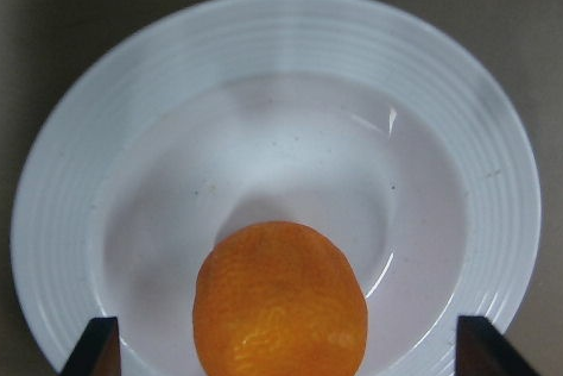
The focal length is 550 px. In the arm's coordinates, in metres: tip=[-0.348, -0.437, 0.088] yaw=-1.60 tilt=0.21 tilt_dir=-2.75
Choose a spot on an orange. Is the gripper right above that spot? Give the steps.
Orange: pixel (279, 315)
Where the gripper would land: (248, 194)
Gap right in the image ≈ 0.005 m
Gap up in the image ≈ -0.019 m
Image right, in the arm's axes = (cos(yaw), sin(yaw)) = (cos(-1.60), sin(-1.60)) = (-0.029, -1.000)
Image up, in the arm's axes = (-sin(yaw), cos(yaw)) = (1.000, -0.029)
Move = gap right × image right + gap up × image up = 0.005 × (-0.029, -1.000) + (-0.019) × (1.000, -0.029) = (-0.019, -0.004) m
Target = tip + move = (-0.348, -0.437) + (-0.019, -0.004) = (-0.367, -0.441) m
Distance to move = √((-0.019)² + (-0.004)²) = 0.019 m
Lined up (within 0.02 m)? 0.019 < 0.02, so yes
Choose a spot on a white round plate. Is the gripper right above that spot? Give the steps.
White round plate: pixel (320, 110)
Where the gripper would land: (248, 194)
Gap right in the image ≈ 0.030 m
Gap up in the image ≈ 0.042 m
Image right, in the arm's axes = (cos(yaw), sin(yaw)) = (cos(-1.60), sin(-1.60)) = (-0.029, -1.000)
Image up, in the arm's axes = (-sin(yaw), cos(yaw)) = (1.000, -0.029)
Move = gap right × image right + gap up × image up = 0.030 × (-0.029, -1.000) + 0.042 × (1.000, -0.029) = (0.041, -0.031) m
Target = tip + move = (-0.348, -0.437) + (0.041, -0.031) = (-0.307, -0.468) m
Distance to move = √(0.041² + (-0.031)²) = 0.051 m
Lined up (within 0.02 m)? 0.051 ≥ 0.02, so no
